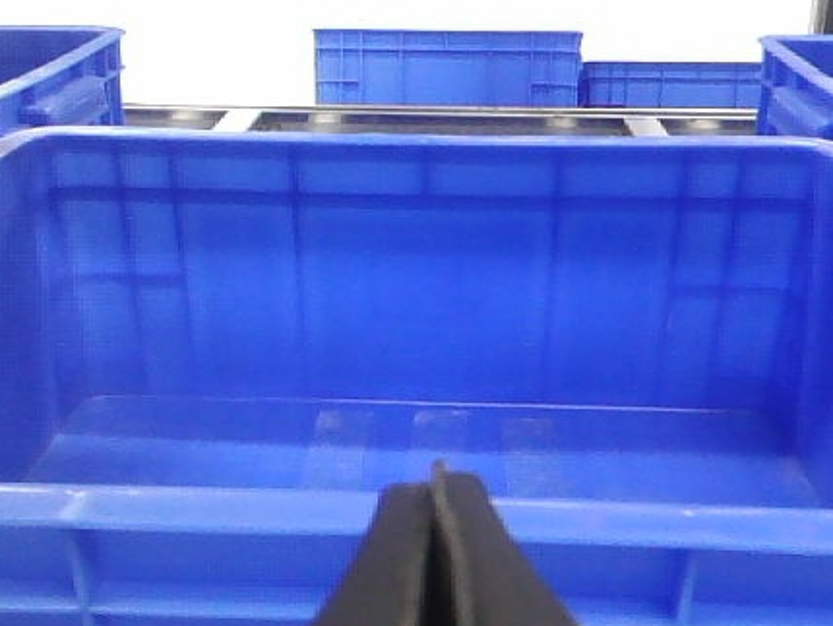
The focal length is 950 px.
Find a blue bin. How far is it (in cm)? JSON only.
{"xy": [121, 371], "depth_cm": 55.5}
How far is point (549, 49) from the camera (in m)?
1.539
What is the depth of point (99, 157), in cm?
50.6
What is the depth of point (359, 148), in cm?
49.8
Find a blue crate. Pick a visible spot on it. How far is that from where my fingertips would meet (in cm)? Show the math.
Where the fingertips would meet: at (438, 551), depth ≈ 11.7 cm
Blue crate: at (367, 68), depth ≈ 154.7 cm
Forward = object depth - fingertip depth = 154.7 - 11.7 = 143.0 cm
Right of the fingertips ≈ -8.0 cm
Down from the fingertips ≈ -39.0 cm
Total distance = √(forward² + right² + down²) = √(143.0² + (-8.0)² + (-39.0)²) = 148.4 cm
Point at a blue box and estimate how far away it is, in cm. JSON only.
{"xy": [611, 84], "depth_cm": 189.5}
